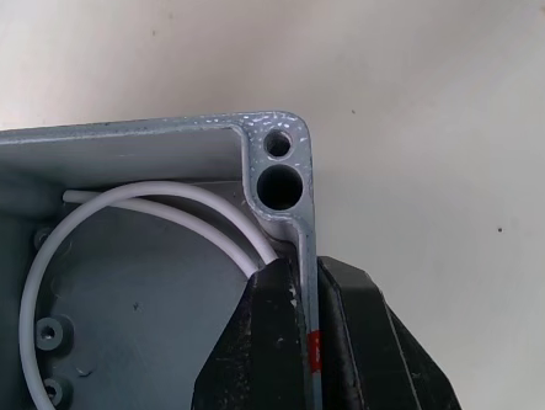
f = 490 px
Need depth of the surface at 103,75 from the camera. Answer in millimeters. 123
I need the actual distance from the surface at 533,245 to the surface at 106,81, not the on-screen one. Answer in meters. 0.109
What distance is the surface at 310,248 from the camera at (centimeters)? 7.6
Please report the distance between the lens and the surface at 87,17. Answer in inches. 5.0
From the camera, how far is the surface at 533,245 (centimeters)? 10.9
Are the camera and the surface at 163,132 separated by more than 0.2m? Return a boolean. False
